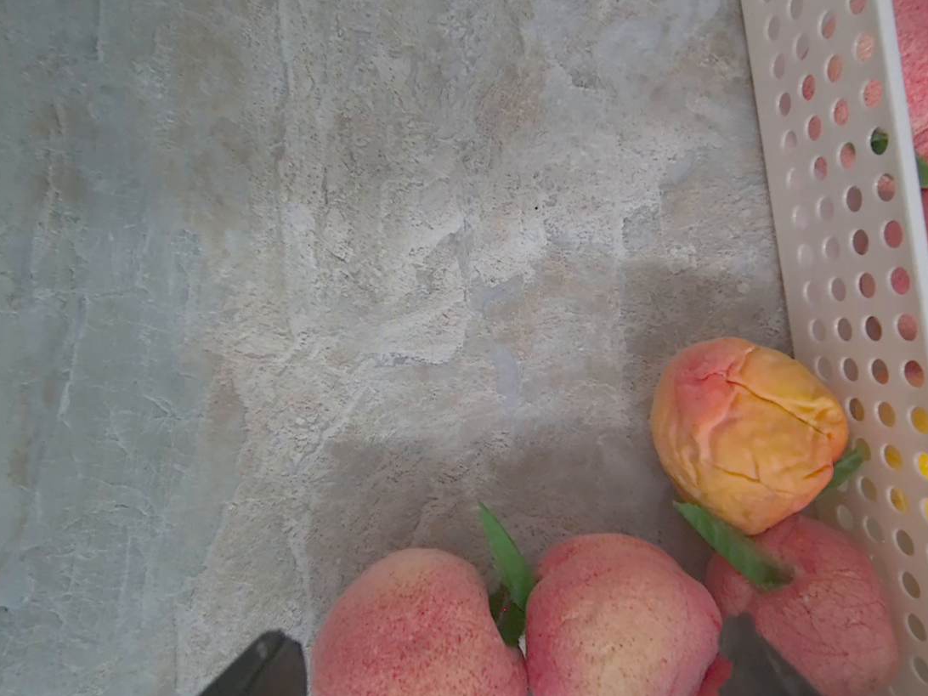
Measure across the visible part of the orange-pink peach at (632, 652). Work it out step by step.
True size ~ 5.9 cm
Edges: (529, 600), (698, 686)
Size in the image = sqrt((698 - 529)**2 + (686 - 600)**2) = 190 px
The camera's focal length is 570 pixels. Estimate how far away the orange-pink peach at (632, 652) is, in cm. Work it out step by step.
Distance = focal length * true size / size in the image = 570 * 5.9 / 190 = 17.7 cm
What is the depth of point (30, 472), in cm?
21.0
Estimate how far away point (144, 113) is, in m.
0.22
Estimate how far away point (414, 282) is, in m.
0.23
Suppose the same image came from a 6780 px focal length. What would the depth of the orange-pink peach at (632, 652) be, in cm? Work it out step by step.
Distance = focal length * true size / size in the image = 6780 * 5.9 / 190 = 210.5 cm
